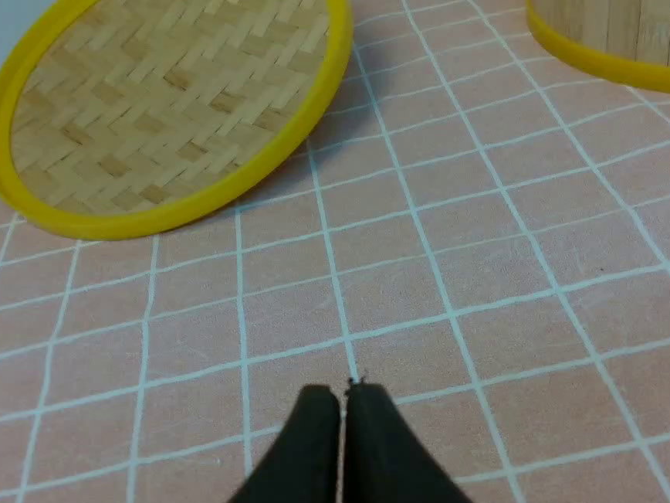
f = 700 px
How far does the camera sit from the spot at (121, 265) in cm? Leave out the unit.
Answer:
39.5
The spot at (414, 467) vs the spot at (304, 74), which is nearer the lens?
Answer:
spot at (414, 467)
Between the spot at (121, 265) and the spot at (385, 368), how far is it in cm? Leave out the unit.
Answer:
17.0
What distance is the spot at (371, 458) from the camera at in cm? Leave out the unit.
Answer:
9.0
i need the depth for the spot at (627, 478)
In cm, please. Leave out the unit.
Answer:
26.5
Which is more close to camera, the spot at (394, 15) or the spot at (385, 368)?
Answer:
spot at (385, 368)
